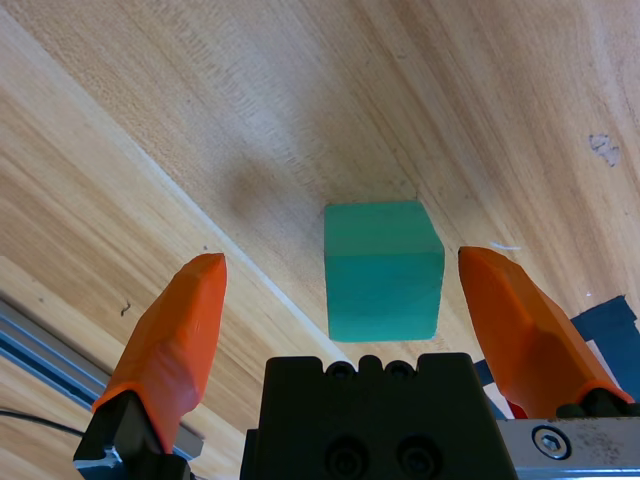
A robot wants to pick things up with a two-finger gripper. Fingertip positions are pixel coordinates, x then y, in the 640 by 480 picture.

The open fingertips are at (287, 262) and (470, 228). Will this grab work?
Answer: Yes

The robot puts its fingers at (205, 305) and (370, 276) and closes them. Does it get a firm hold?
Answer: No

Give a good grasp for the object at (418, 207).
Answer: [[301, 257], [450, 252]]

